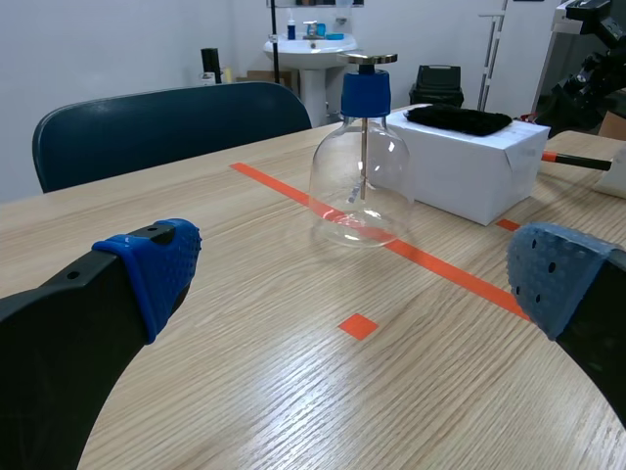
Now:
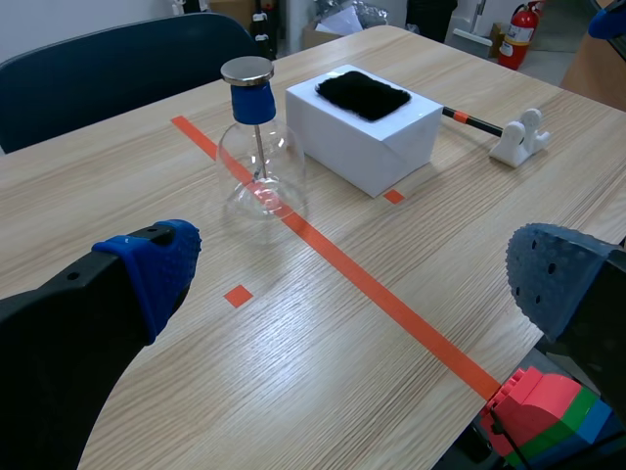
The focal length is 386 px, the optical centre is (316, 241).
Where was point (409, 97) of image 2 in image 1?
[510, 120]
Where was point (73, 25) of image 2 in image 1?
hidden
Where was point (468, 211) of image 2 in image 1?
[604, 237]
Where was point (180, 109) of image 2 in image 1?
[239, 157]
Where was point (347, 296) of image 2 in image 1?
[506, 323]
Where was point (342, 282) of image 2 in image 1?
[492, 308]
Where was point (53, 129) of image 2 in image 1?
[99, 175]
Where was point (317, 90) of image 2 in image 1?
[406, 116]
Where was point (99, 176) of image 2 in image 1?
[154, 209]
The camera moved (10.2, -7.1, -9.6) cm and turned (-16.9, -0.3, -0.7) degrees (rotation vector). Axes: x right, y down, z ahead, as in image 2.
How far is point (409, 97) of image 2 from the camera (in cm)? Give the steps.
In image 1: (510, 120)
Lens distortion: small
Without the rotation = (510, 120) rotated by (16.9, 0.3, 0.7) degrees = (545, -20)
Shift in x = 545 - 409 = 136 px
Pixels from centre = 545 - 316 = 229 px
Depth = (focal length · move right - pixels from centre · move ahead) / shift = (386 · 10.2 - 229 · (-9.6)) / 136 = (3937.2 - (-2198.4)) / 136 = 6135.6 / 136 = 45.1 cm
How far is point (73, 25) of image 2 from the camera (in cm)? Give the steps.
In image 1: hidden, so can't triangulate
Estimated depth ≈ 129.4 cm
